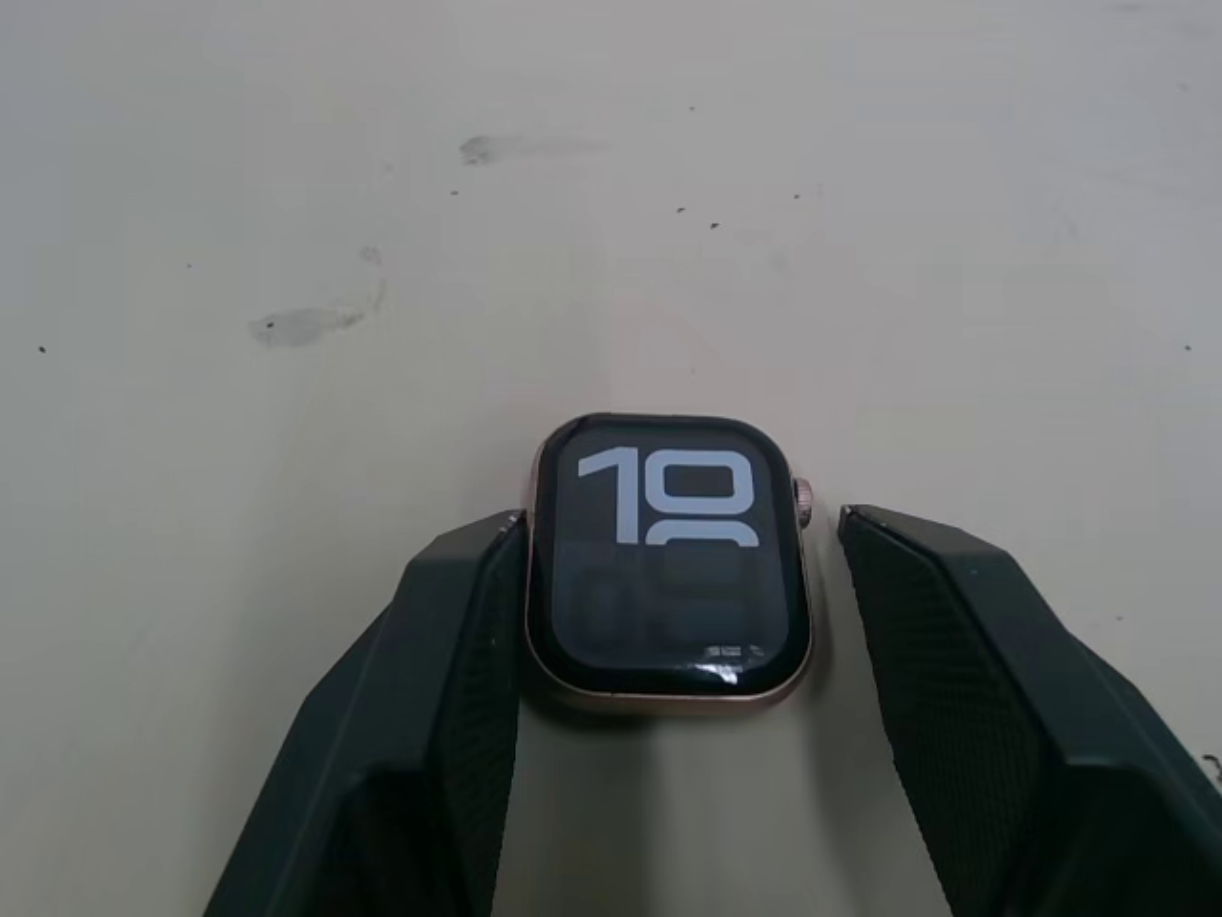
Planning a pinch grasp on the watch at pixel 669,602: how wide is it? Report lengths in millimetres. 34 millimetres
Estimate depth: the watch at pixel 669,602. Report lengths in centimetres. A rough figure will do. 9 centimetres
